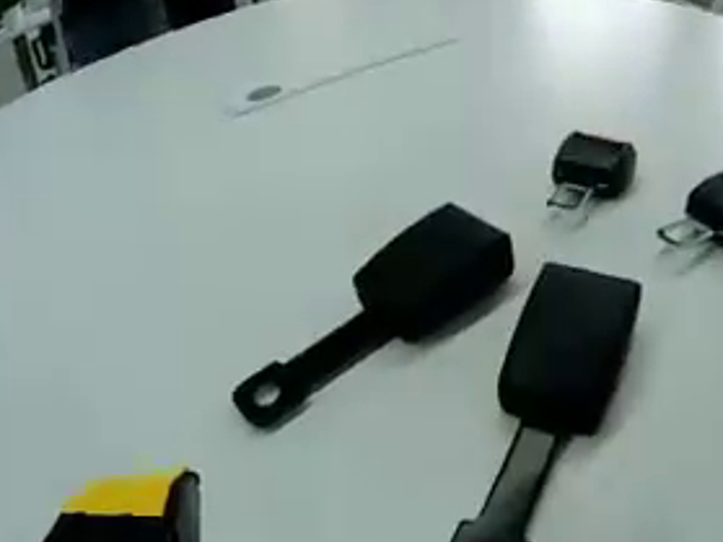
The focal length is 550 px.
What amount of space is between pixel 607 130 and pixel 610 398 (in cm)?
24.7

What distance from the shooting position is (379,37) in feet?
1.957

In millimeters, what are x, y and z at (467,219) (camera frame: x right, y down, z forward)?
(53, -26, 274)

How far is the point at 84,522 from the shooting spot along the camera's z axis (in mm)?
87

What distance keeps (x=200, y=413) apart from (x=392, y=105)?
1.000 ft

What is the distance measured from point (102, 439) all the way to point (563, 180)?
305 millimetres

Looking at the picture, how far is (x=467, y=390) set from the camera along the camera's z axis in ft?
0.774

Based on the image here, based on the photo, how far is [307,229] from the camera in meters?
0.342

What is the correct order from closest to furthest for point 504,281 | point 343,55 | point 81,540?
1. point 81,540
2. point 504,281
3. point 343,55

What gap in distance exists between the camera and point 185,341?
290 millimetres

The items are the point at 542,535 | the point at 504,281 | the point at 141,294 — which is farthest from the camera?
the point at 141,294

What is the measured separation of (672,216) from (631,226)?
30 millimetres

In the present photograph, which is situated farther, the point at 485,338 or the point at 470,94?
the point at 470,94

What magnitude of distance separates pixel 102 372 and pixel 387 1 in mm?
640

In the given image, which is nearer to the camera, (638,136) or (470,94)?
(638,136)

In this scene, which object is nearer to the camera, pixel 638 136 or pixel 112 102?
pixel 638 136

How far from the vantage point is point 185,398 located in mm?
261

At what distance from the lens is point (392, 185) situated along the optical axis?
0.362m

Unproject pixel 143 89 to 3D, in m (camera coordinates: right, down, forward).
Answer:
(-0.271, -0.206, 0.606)

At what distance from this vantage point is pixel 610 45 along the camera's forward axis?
1.644ft

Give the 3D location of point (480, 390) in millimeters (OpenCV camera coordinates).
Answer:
(51, 53, 234)

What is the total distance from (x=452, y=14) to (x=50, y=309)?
558mm

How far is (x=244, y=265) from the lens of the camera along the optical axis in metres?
0.326
